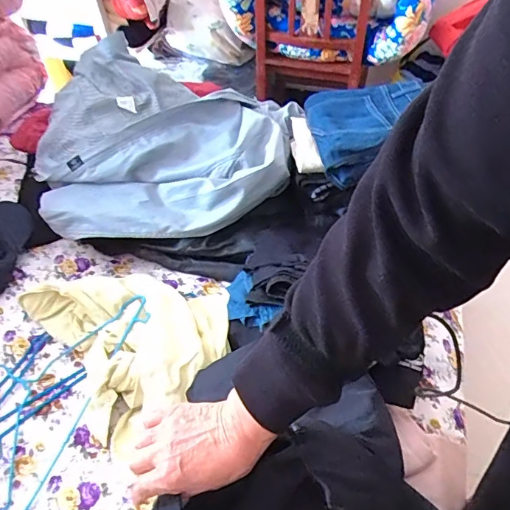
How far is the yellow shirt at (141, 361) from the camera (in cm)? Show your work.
Endpoints: (20, 304), (227, 304)
Real span ≈ 37.0 cm
Apparent span = 227 − 20 = 207 px
Focal length ≈ 460 px
Distance = focal length × real span / apparent span = 460 × 37.0 / 207 = 82.2 cm
